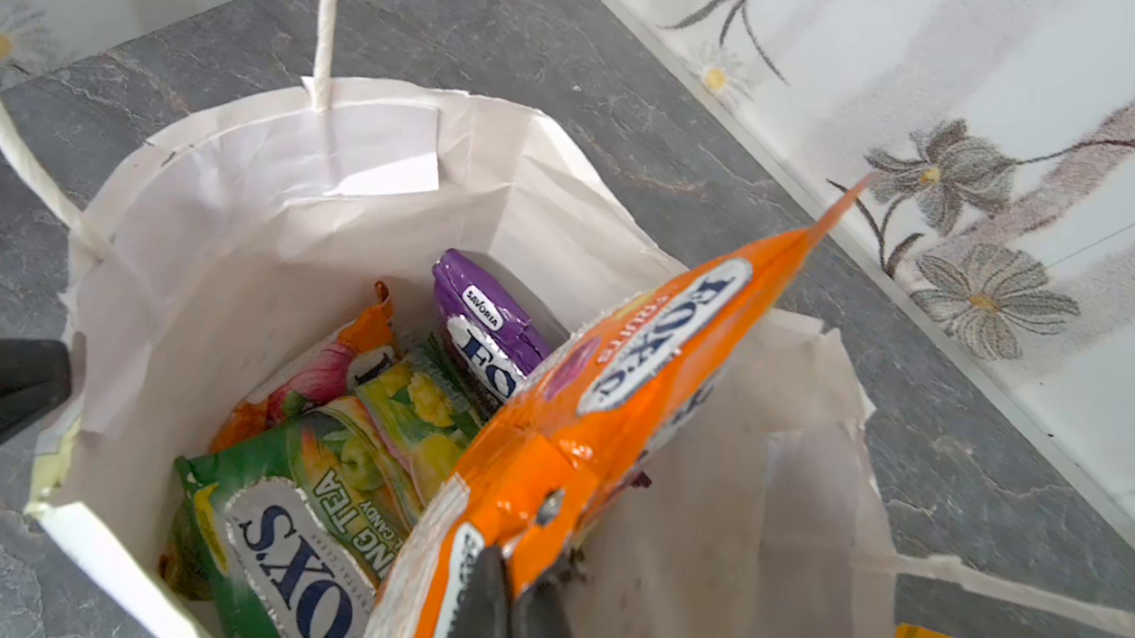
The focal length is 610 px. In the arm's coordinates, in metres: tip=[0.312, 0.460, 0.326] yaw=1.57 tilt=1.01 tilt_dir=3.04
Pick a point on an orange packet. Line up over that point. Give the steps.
Orange packet: at (596, 410)
Where the gripper would land: (501, 583)
Offset right in the image: about 0.011 m
Offset up in the image: about 0.021 m
Image right, in the arm's axes = (cos(yaw), sin(yaw)) = (cos(1.57), sin(1.57)) = (0.001, 1.000)
Image up, in the arm's axes = (-sin(yaw), cos(yaw)) = (-1.000, 0.001)
Move = offset right * image right + offset up * image up = 0.011 * (0.001, 1.000) + 0.021 * (-1.000, 0.001) = (-0.021, 0.011) m
New position = tip + move = (0.312, 0.460) + (-0.021, 0.011) = (0.291, 0.471) m
Distance to move = sqrt((-0.021)^2 + 0.011^2) = 0.024 m
Lined up before moving (within 0.02 m)? 0.024 >= 0.02, so no
